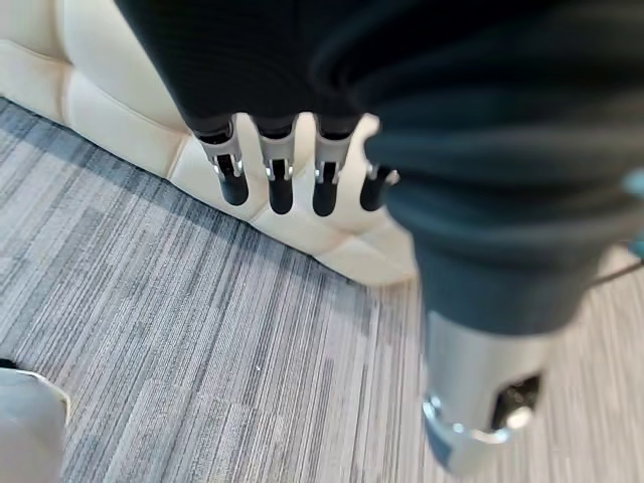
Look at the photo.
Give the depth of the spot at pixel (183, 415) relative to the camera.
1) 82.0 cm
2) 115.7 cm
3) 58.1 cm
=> 3) 58.1 cm
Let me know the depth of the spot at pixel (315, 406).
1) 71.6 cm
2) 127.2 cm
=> 1) 71.6 cm
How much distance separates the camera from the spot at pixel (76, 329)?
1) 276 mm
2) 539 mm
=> 2) 539 mm
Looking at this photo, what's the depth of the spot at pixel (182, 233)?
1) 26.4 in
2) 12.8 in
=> 1) 26.4 in
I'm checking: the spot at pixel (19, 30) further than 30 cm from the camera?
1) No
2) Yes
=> 2) Yes
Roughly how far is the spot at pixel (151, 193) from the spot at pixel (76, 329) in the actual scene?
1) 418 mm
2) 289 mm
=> 2) 289 mm
